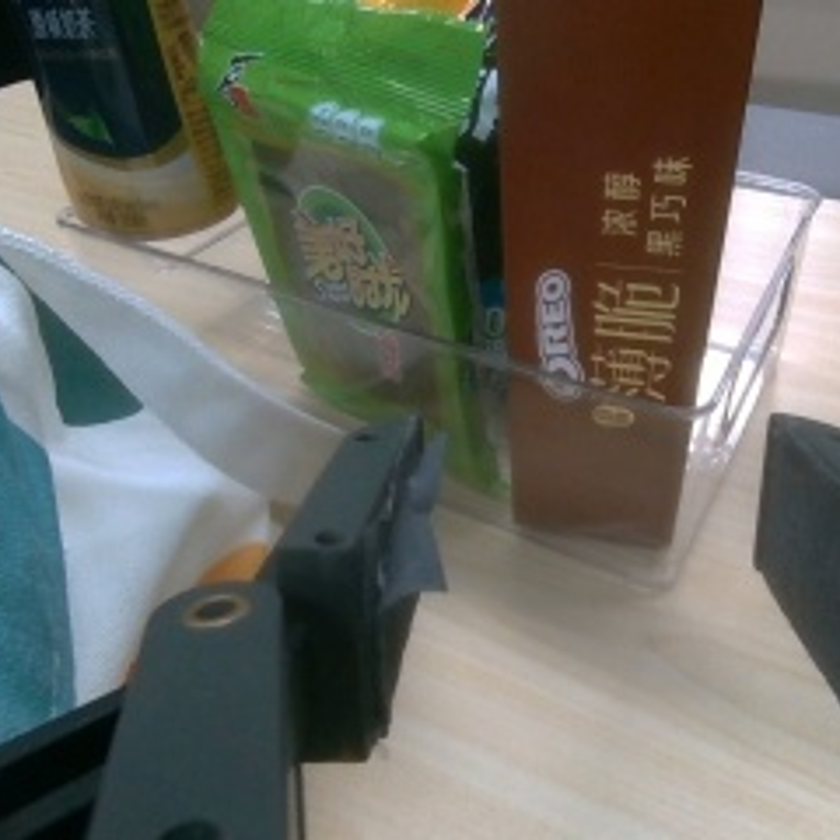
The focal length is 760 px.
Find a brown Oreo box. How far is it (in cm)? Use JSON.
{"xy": [624, 71], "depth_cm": 15.9}
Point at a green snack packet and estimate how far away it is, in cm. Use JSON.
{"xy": [337, 82], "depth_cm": 19.9}
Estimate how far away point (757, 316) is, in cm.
24.5
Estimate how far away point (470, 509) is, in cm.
27.5
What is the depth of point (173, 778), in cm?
4.9
